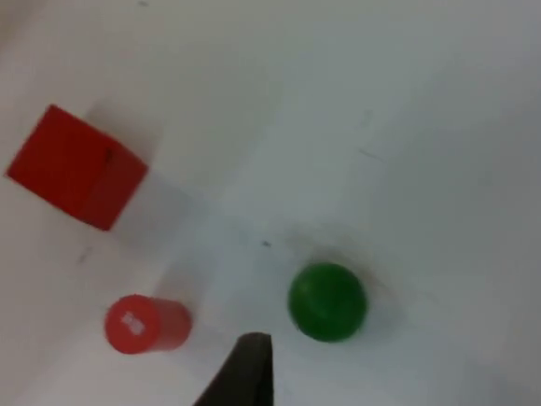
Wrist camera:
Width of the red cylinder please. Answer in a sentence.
Width-wise, the red cylinder comes in at 1.1in.
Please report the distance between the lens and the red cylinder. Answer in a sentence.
From the viewpoint of this photo, the red cylinder is 11.2in away.
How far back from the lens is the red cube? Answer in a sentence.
In camera coordinates, the red cube has a depth of 12.5in.
